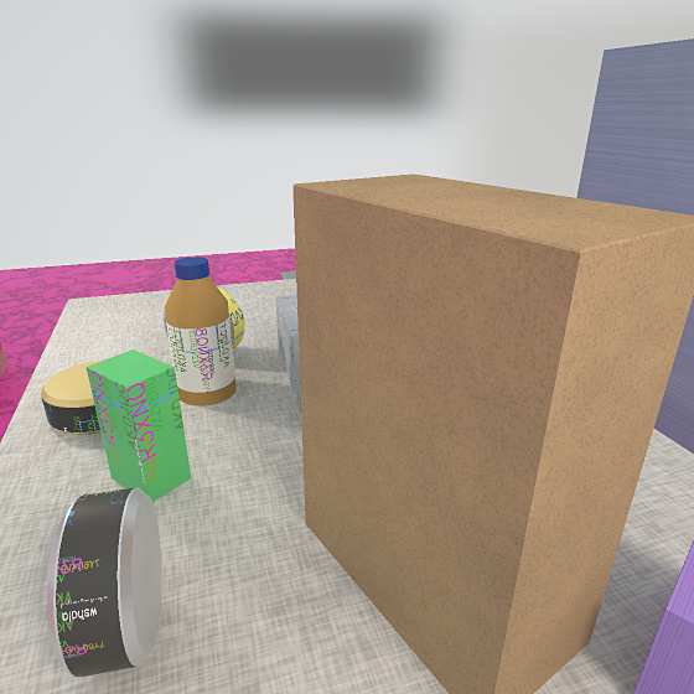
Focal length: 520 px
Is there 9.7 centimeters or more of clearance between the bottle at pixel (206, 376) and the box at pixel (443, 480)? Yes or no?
yes
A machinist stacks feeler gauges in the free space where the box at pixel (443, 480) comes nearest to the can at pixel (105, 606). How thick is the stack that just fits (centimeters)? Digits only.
9.2
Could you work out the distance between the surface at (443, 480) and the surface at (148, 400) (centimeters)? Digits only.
22.0
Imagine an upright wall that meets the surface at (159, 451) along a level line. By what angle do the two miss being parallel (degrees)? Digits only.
0
